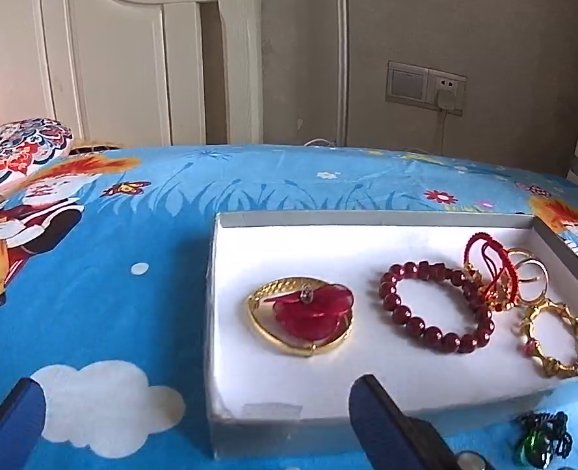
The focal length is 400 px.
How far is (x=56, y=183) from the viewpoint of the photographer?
379 millimetres

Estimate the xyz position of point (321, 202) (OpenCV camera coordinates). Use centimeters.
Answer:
(3.1, -3.1, 38.2)

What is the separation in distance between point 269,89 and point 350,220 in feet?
2.032

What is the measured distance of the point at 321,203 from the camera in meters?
0.379

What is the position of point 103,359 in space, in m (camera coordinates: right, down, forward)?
(-0.100, 0.068, 0.194)

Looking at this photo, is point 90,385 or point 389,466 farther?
point 90,385

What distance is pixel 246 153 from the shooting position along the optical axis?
1.531 feet

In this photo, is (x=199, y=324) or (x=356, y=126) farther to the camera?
(x=356, y=126)

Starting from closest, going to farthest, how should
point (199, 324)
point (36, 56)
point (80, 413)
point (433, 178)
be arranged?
point (80, 413)
point (199, 324)
point (433, 178)
point (36, 56)

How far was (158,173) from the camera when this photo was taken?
406 millimetres

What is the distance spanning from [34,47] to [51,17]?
0.094m

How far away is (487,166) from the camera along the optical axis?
1.781 feet

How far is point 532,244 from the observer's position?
0.323 metres

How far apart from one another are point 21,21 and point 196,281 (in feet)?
3.117

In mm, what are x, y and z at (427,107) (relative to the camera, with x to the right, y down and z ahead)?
(309, -274, 805)

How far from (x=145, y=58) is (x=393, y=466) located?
887 mm

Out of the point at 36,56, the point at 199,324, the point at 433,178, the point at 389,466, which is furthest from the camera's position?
the point at 36,56

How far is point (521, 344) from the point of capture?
8.87 inches

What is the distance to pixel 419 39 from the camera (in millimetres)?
741

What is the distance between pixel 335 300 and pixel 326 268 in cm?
6.0

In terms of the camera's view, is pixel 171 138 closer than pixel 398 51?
No

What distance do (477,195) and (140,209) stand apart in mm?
371

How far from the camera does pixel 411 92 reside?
0.797m
